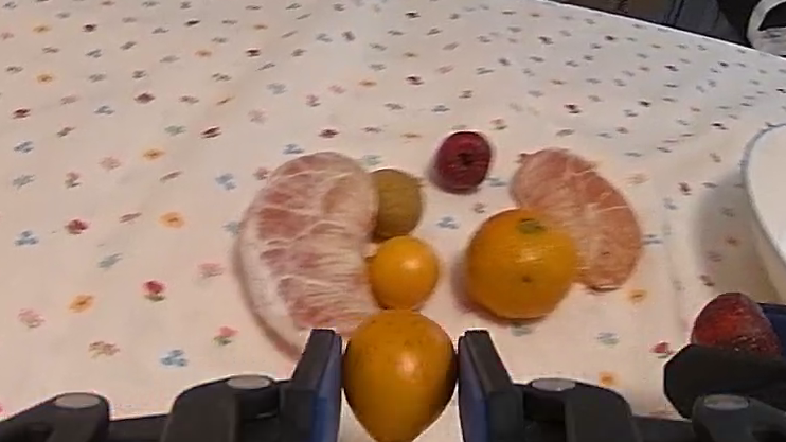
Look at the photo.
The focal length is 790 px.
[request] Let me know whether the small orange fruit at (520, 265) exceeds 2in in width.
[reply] No
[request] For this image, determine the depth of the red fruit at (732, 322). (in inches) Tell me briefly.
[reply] Looks like 7.2in.
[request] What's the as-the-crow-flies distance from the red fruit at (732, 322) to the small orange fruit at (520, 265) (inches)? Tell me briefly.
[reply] About 3.4in apart.
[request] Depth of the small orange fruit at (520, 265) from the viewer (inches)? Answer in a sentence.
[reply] I'd say 10.1in.
